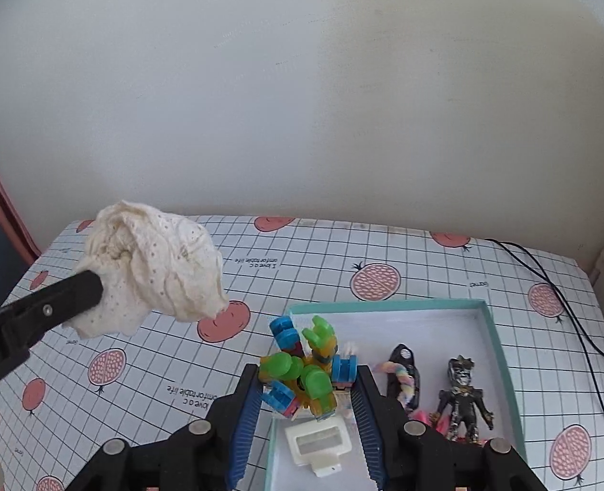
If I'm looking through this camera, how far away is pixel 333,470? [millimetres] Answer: 192 mm
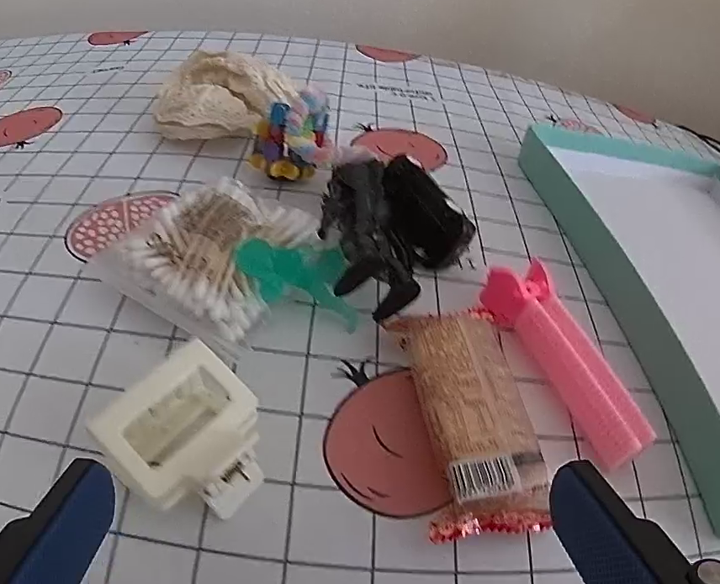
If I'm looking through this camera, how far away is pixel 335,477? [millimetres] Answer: 171 mm
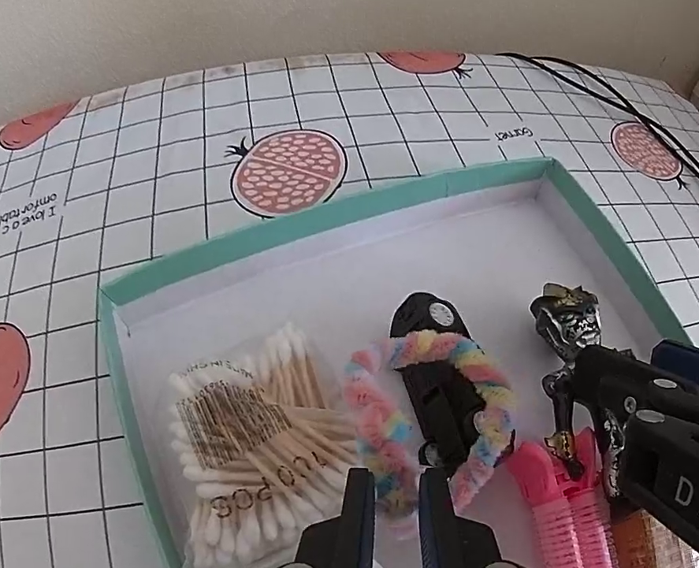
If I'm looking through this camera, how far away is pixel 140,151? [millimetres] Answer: 269 mm
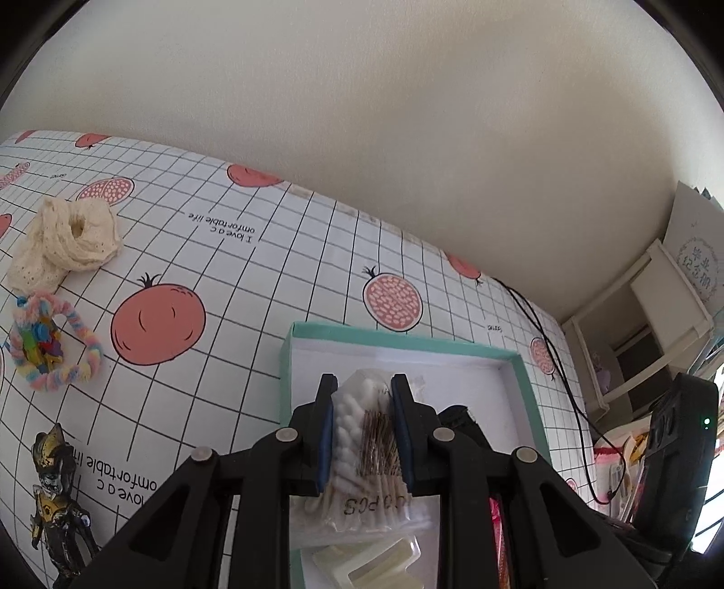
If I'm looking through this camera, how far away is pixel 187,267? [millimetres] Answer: 177 mm
